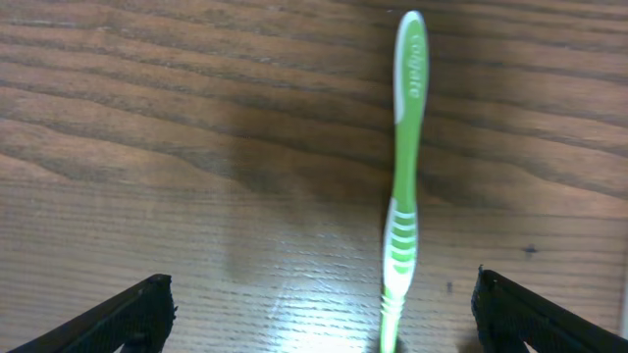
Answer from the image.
(1) Distance of the surface at (x=261, y=337) from camera < 20 centimeters? Answer yes or no.
Solution: yes
(2) How far would I have to move to get from the surface at (x=549, y=92) to the surface at (x=313, y=255) in a straight line? [cm] Leave out the unit.
Solution: 12.5
(3) What's the distance to the surface at (x=45, y=105) from the camera position? [cm] Leave out the unit.
Solution: 14.6
(4) Camera distance of the surface at (x=330, y=20)? [cm] Leave out the unit.
Solution: 14.0
(5) Give me the range from the camera to the surface at (x=549, y=92). [cm] Leave out the unit.
Solution: 13.7
